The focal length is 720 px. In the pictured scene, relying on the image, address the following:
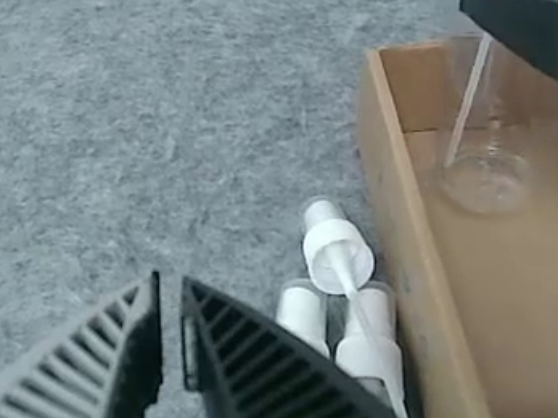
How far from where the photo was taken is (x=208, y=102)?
40.7 centimetres

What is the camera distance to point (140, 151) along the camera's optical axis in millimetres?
383

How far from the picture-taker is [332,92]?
1.348ft

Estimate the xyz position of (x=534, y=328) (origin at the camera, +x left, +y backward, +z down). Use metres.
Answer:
(-0.108, -0.317, 0.051)

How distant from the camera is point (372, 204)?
354 mm

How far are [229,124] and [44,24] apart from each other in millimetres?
151

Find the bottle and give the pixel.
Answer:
[488,127]

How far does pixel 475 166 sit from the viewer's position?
35.9cm

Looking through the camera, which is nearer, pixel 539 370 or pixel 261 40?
pixel 539 370

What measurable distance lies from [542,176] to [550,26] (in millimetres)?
186

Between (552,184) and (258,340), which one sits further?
(552,184)

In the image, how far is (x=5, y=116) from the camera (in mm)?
401

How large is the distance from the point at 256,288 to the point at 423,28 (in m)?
0.211

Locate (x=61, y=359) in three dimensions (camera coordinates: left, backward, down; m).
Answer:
(0.031, -0.102, 0.021)

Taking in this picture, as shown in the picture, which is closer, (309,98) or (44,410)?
(44,410)

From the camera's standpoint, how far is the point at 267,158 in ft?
1.248

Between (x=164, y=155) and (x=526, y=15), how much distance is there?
0.736ft

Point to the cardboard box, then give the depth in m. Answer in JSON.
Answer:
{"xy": [423, 267], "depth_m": 0.265}

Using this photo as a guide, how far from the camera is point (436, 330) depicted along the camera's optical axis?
0.255 metres
